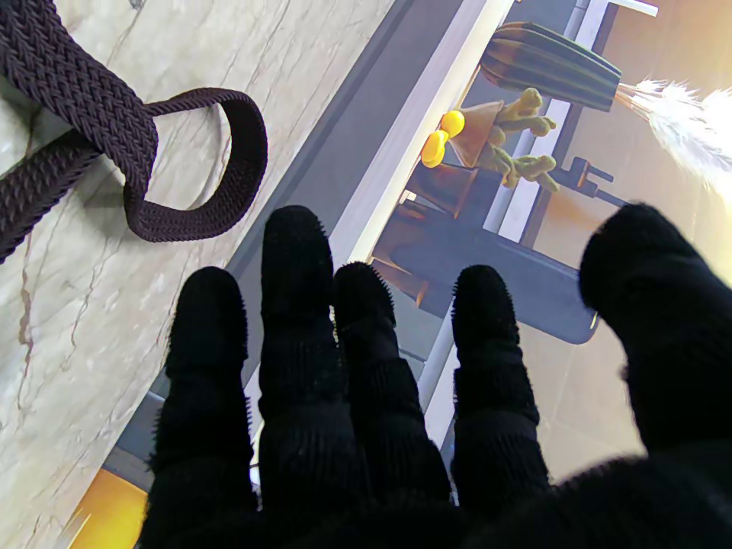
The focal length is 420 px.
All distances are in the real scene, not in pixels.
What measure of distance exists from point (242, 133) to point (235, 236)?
169 millimetres

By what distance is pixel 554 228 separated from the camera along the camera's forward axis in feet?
1.57

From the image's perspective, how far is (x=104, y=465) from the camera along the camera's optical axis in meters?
0.40

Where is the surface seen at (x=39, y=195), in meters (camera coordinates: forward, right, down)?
(0.156, -0.118, -0.029)

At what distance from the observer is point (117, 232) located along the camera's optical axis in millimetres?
260

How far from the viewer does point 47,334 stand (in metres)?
0.24

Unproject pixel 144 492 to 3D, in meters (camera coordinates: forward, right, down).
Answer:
(0.394, -0.204, 0.202)

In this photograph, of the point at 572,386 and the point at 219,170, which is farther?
the point at 572,386

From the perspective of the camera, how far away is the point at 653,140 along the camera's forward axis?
0.53 metres

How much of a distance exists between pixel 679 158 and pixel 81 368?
0.67 metres

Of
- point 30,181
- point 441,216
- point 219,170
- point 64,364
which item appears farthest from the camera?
point 441,216

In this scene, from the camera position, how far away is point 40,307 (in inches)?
8.98

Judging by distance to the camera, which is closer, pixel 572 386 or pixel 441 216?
pixel 572 386

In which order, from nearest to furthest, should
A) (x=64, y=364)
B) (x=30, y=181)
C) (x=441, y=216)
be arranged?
(x=30, y=181), (x=64, y=364), (x=441, y=216)

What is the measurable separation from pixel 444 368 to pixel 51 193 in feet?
1.16

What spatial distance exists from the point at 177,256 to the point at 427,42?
0.45m

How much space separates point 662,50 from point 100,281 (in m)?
0.75

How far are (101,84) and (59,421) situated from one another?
246 mm

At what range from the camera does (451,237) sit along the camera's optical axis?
0.47 metres

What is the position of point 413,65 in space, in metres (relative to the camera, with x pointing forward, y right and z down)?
(0.560, 0.066, -0.283)

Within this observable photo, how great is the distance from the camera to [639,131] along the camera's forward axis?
0.53m

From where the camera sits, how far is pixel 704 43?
0.59 m

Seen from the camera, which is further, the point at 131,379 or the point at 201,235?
the point at 131,379
